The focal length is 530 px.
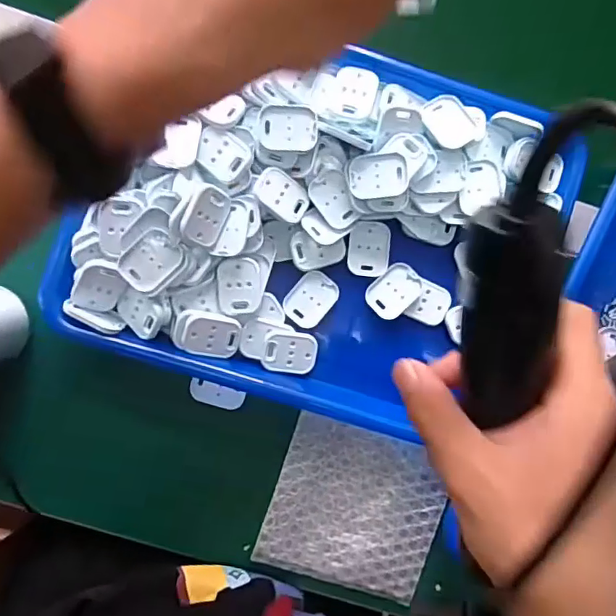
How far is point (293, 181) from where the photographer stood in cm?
36.7

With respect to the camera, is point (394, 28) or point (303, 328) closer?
point (303, 328)

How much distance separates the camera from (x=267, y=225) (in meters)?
0.380

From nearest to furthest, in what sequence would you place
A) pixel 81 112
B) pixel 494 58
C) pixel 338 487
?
pixel 81 112 → pixel 338 487 → pixel 494 58

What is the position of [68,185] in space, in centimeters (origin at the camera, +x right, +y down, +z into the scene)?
(-9.2, -4.7, 20.2)

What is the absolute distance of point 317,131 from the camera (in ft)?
1.174

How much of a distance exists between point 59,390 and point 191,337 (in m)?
0.118

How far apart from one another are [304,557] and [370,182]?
274 millimetres

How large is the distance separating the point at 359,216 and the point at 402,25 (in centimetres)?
54.9

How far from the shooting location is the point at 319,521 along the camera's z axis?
390 millimetres

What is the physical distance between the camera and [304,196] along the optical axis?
37.1 cm

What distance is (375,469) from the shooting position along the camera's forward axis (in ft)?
1.286

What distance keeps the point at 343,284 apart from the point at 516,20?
552 mm

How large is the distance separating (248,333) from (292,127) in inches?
5.67

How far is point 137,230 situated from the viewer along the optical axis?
343 mm

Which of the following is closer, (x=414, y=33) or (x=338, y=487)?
(x=338, y=487)

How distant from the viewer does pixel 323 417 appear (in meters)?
0.386

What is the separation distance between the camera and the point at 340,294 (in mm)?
387

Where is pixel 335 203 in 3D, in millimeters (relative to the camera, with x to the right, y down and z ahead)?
(19, -74, 375)

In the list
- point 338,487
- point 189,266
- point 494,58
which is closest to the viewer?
point 189,266

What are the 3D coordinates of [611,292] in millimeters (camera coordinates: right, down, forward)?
(229, -12, 397)

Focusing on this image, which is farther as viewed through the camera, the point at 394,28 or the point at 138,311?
the point at 394,28

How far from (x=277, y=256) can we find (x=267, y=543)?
8.15 inches
